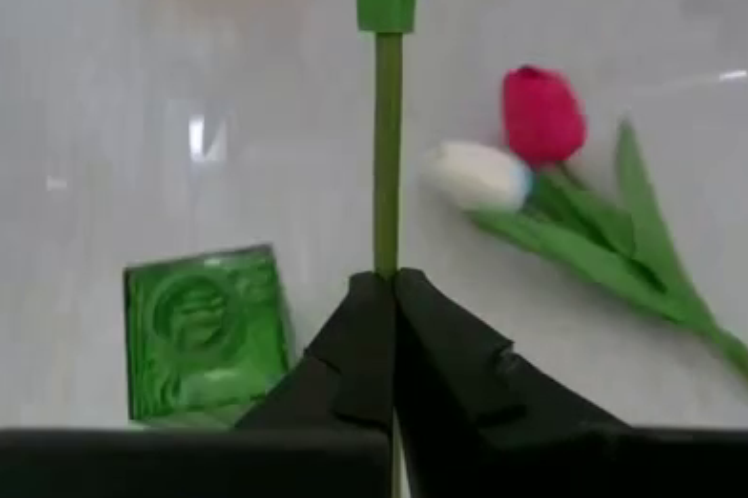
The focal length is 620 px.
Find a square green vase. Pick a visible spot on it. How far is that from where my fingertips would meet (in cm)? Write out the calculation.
Where the fingertips would meet: at (388, 312), depth ≈ 11.0 cm
Square green vase: at (205, 331), depth ≈ 19.5 cm
Ahead = object depth - fingertip depth = 19.5 - 11.0 = 8.5 cm
Right of the fingertips ≈ -5.0 cm
Down from the fingertips ≈ 2.1 cm
Total distance = sqrt(ahead^2 + right^2 + down^2) = sqrt(8.5^2 + (-5.0)^2 + 2.1^2) = 10.1 cm
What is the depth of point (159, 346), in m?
0.193
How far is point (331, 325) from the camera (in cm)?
8.3
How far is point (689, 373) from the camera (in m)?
0.261
